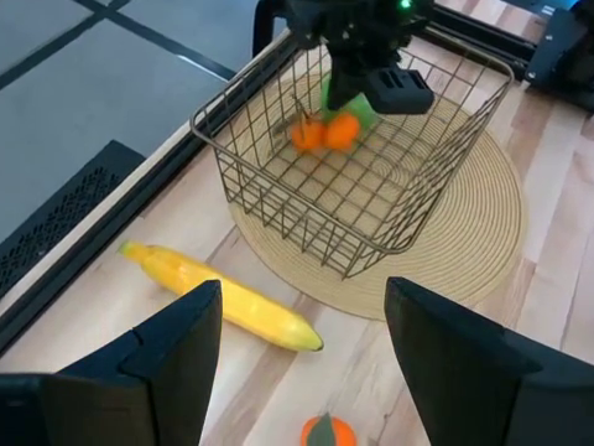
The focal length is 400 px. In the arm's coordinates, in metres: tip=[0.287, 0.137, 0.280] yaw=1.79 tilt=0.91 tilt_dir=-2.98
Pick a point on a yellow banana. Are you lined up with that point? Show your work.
Yellow banana: at (264, 316)
Where the gripper would land if lowered straight down: (255, 423)
Gap right in the picture ≈ 0.005 m
Gap up in the picture ≈ 0.083 m
Picture right, in the arm's axes = (cos(yaw), sin(yaw)) = (cos(1.79), sin(1.79)) = (-0.217, 0.976)
Picture up, in the arm's axes = (-sin(yaw), cos(yaw)) = (-0.976, -0.217)
Move = gap right · picture right + gap up · picture up = 0.005 · (-0.217, 0.976) + 0.083 · (-0.976, -0.217) = (-0.082, -0.013) m
New position = tip + move = (0.287, 0.137) + (-0.082, -0.013) = (0.205, 0.124) m
Distance to move = √((-0.082)² + (-0.013)²) = 0.083 m
Lined up (within 0.02 m)? 0.083 ≥ 0.02, so no
